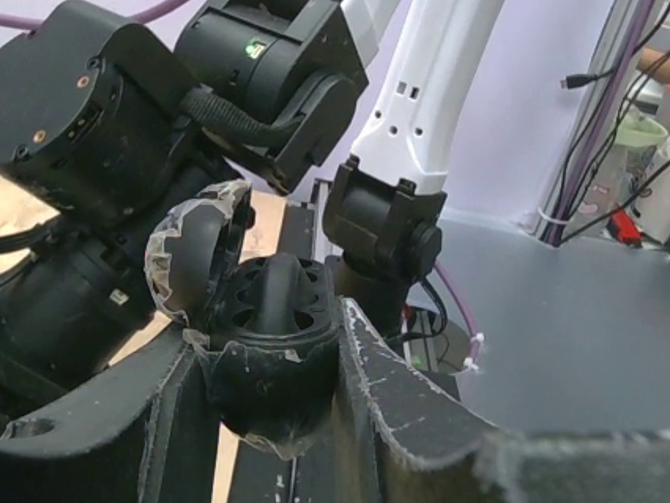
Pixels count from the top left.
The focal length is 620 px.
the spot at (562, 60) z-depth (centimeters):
70.5
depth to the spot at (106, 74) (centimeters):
18.9
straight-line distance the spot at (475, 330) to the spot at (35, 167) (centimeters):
45.9
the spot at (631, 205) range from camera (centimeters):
85.2
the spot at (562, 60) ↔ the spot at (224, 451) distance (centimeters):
56.9
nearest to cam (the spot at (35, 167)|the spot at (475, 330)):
spot at (35, 167)
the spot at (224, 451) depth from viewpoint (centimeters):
40.4
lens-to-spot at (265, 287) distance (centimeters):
11.3
